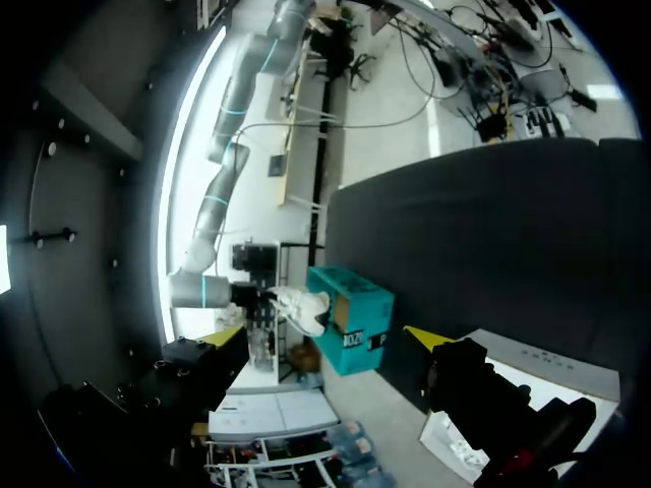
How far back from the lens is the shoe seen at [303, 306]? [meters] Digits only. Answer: 0.527
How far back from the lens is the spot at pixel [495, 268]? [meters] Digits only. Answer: 0.332
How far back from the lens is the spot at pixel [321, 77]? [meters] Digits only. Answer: 3.260
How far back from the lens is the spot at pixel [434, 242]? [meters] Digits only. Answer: 0.497
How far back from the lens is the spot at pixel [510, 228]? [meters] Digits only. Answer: 0.302
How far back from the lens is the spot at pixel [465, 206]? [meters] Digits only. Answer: 0.408
